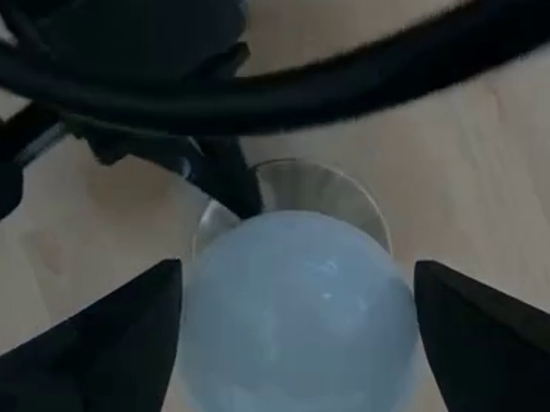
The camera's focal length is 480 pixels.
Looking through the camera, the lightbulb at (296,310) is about 11 centimetres away.
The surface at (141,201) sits 25 centimetres from the camera.
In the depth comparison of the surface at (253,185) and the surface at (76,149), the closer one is the surface at (253,185).
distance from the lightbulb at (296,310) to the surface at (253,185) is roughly 11 centimetres
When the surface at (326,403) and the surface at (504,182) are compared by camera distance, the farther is the surface at (504,182).
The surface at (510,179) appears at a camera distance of 24 centimetres.
